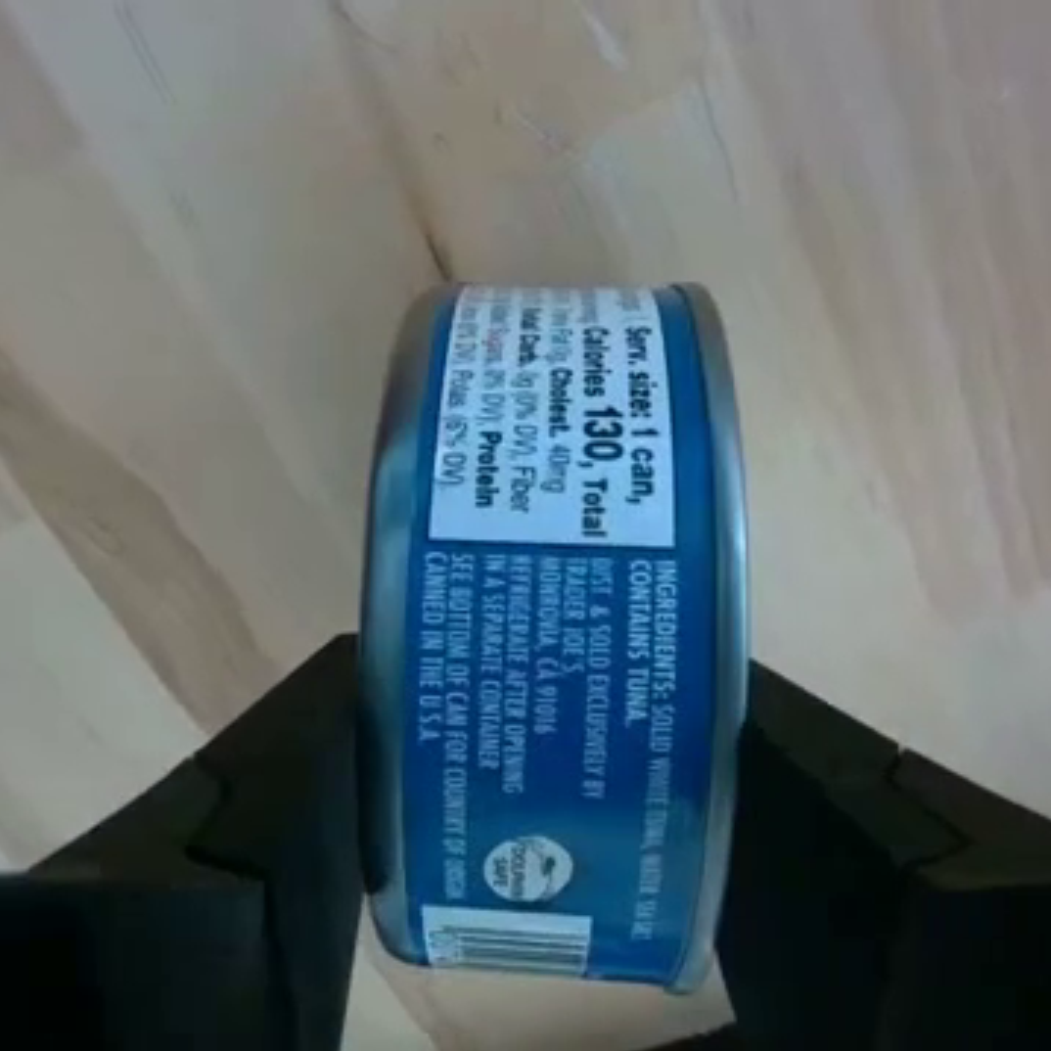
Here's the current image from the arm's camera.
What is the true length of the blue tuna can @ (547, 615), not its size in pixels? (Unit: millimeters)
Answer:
I make the blue tuna can @ (547, 615) about 68 mm.
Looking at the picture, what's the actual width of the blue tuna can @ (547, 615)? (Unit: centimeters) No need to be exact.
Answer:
It's about 3 cm across.
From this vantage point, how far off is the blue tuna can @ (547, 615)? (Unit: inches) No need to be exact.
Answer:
3 in.
